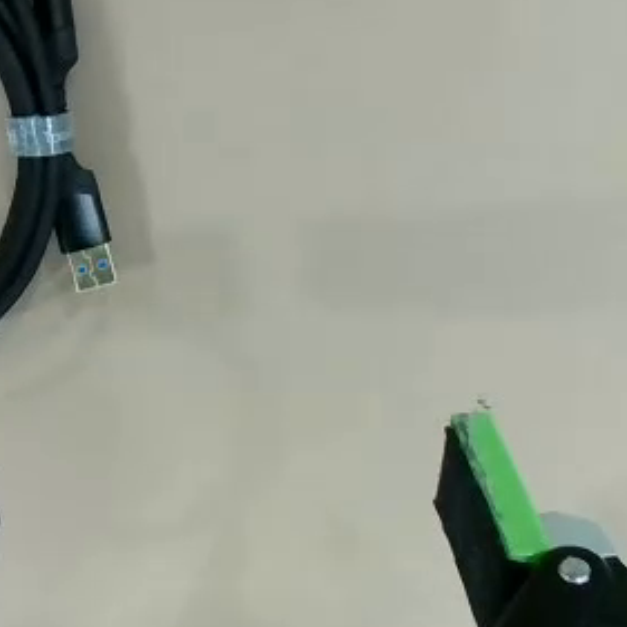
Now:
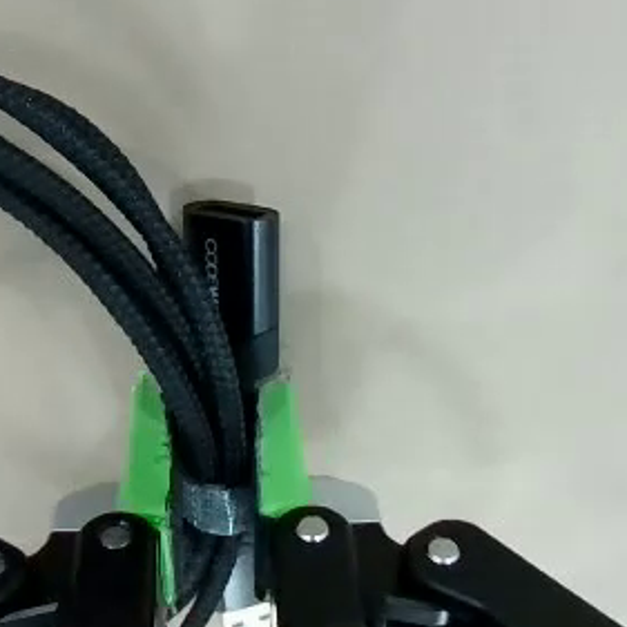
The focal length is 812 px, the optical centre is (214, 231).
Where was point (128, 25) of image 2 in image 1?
out of view
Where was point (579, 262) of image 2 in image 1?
out of view
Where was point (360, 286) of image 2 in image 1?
[131, 23]
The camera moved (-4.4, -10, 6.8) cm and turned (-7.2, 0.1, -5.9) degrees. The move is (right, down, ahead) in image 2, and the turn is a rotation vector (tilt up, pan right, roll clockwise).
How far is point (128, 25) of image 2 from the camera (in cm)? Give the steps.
Same point in image 1: out of view, so can't triangulate
Estimated depth ≈ 13.5 cm
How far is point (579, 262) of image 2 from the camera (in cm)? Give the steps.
Same point in image 1: out of view, so can't triangulate
Estimated depth ≈ 14.9 cm
